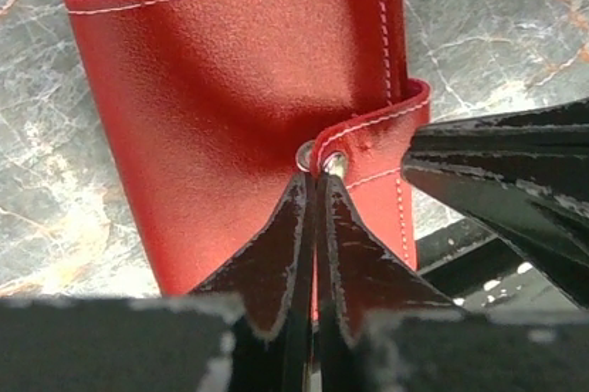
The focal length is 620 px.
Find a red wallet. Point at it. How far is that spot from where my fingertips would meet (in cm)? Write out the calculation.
Where the fingertips would meet: at (316, 191), depth ≈ 14.9 cm
Red wallet: at (241, 47), depth ≈ 13.6 cm
Forward = object depth - fingertip depth = 13.6 - 14.9 = -1.3 cm
Right of the fingertips ≈ -1.6 cm
Down from the fingertips ≈ -3.3 cm
Straight-line distance = √(forward² + right² + down²) = √((-1.3)² + (-1.6)² + (-3.3)²) = 3.9 cm
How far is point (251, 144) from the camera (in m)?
0.145
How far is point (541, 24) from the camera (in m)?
0.186
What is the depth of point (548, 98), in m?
0.200
